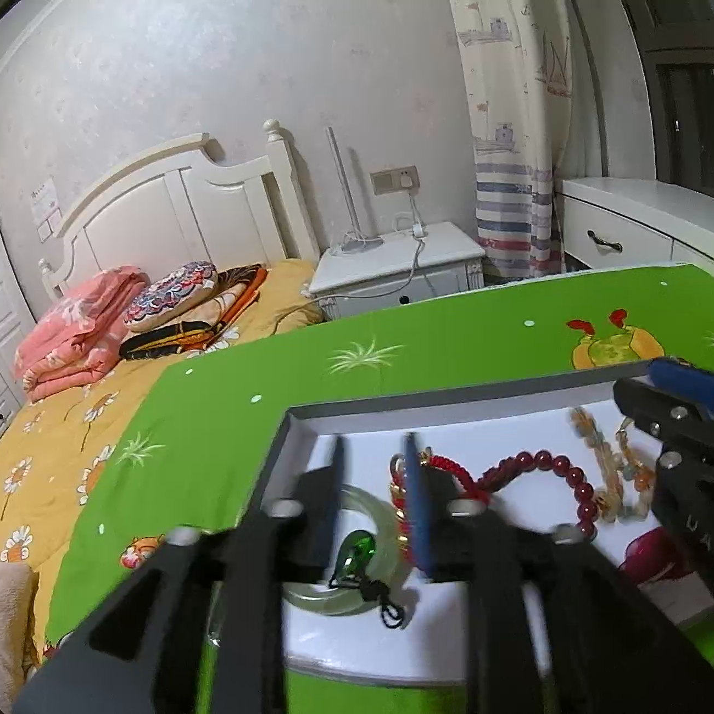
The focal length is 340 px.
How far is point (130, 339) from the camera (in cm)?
92.4
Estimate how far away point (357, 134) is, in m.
1.036
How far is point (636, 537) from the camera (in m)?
0.123
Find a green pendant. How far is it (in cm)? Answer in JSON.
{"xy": [356, 551], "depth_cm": 15.0}
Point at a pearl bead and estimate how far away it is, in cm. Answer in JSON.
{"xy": [542, 457], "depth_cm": 17.7}
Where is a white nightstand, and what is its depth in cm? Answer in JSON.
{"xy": [448, 266], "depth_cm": 93.0}
